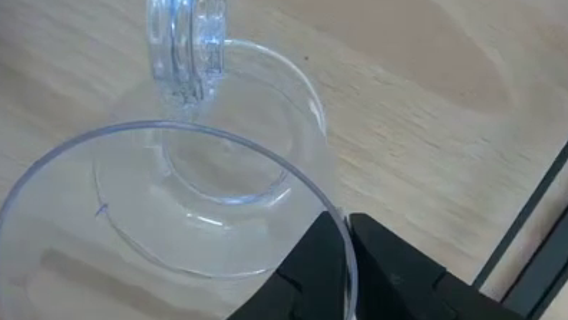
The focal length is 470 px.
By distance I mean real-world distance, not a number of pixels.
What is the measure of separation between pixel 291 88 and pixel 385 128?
0.129 ft

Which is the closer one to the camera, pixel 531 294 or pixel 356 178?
pixel 356 178

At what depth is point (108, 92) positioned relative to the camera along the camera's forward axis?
0.589 ft

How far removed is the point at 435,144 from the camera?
0.594 feet

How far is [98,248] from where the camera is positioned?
18.9 cm

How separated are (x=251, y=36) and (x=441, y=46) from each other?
7.1cm

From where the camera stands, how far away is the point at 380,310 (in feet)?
0.26

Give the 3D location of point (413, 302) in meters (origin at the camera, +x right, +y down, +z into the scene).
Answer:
(0.019, 0.021, 0.067)

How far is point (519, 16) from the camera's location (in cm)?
16.7

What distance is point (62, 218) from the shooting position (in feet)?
0.62

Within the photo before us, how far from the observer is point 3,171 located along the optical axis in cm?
18.9

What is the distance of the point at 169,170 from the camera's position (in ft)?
0.54

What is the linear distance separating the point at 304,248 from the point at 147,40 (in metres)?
0.12

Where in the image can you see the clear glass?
(178,188)

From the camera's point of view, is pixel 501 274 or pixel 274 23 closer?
pixel 274 23

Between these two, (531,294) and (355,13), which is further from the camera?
(531,294)

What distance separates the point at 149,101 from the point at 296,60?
0.187 ft

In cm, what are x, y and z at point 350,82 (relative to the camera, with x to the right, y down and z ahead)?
(2.6, -3.0, 17.6)
